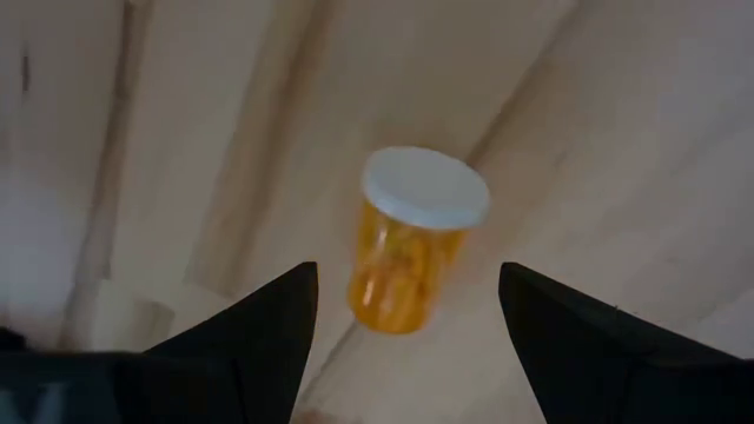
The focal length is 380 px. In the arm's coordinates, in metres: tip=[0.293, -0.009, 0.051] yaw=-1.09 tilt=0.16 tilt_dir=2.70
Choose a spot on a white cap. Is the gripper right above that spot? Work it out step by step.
White cap: at (422, 187)
Where the gripper would land: (418, 238)
Error right in the picture ≈ 0.001 m
Error up in the picture ≈ 0.015 m
Picture right, in the arm's axes = (cos(yaw), sin(yaw)) = (cos(-1.09), sin(-1.09)) = (0.462, -0.887)
Picture up, in the arm's axes = (-sin(yaw), cos(yaw)) = (0.887, 0.462)
Move = error right × picture right + error up × picture up = 0.001 × (0.462, -0.887) + 0.015 × (0.887, 0.462) = (0.014, 0.006) m
New position = tip + move = (0.293, -0.009) + (0.014, 0.006) = (0.307, -0.003) m
Distance to move = √(0.014² + 0.006²) = 0.015 m
Lined up (within 0.02 m)? 0.015 < 0.02, so yes
